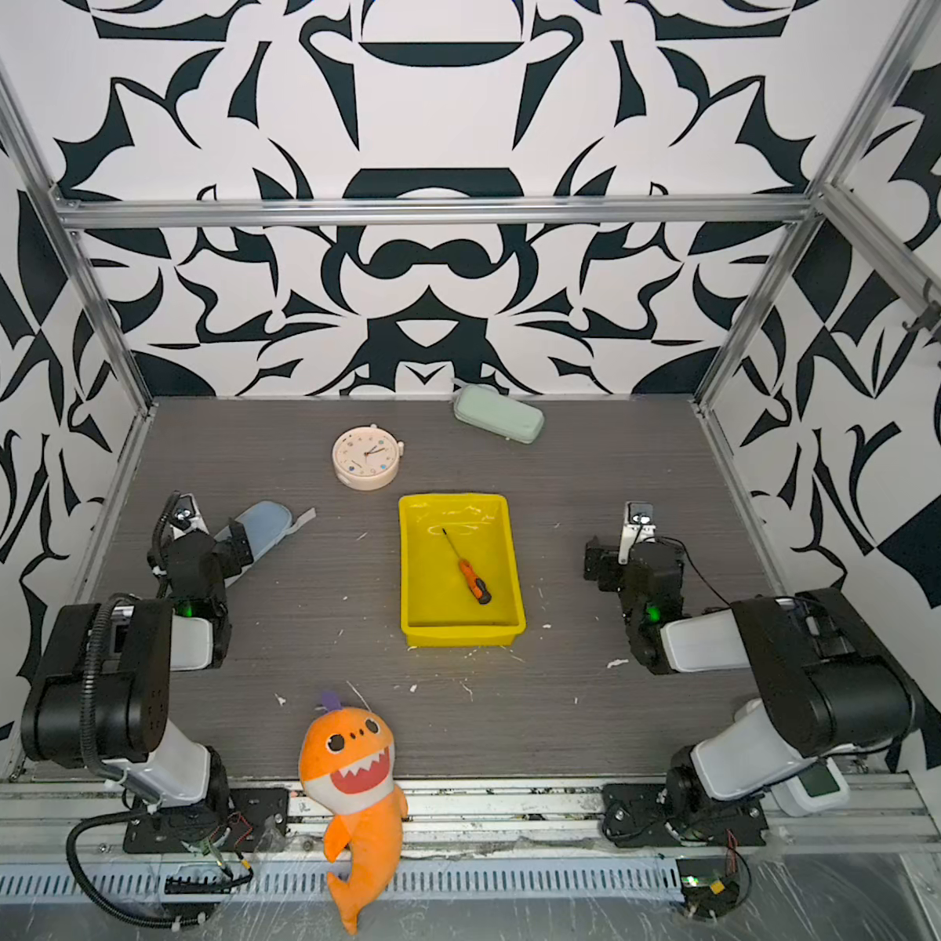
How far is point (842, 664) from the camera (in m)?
0.490
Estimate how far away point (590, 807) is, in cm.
76.4
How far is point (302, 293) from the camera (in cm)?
110.1
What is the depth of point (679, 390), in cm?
127.3
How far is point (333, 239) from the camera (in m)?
1.012
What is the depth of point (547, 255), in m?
1.040
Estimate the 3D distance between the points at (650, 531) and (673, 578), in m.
0.121
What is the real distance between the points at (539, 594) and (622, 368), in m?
0.545
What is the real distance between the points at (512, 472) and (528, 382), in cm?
23.2
